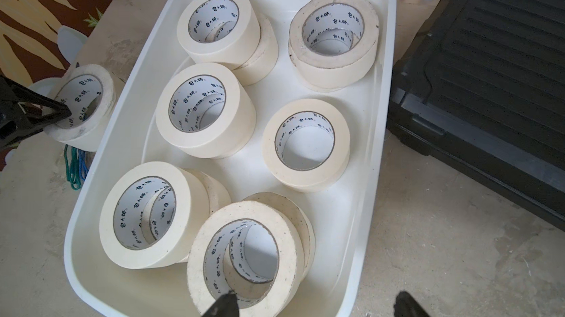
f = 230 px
[request] Imagine someone sliding the art tape roll at pixel (88, 89) over to the top roll at pixel (335, 24). Right or left, in the image?
[reply] Right
[request] In the wrist camera image, does the shallow white plastic storage box at pixel (142, 298) need to be moved right or left to be at the top roll at pixel (335, 24)?
[reply] Right
[request] Up or down: which image direction moves the gripper toward the art tape roll at pixel (88, 89)?
[reply] Up
[request] I need the image direction: is the art tape roll at pixel (88, 89) up or down from the top roll at pixel (335, 24) in this shot?
[reply] Down
[request] in the photo, does the shallow white plastic storage box at pixel (142, 298) have to go down or up to get to the top roll at pixel (335, 24)?
[reply] Up
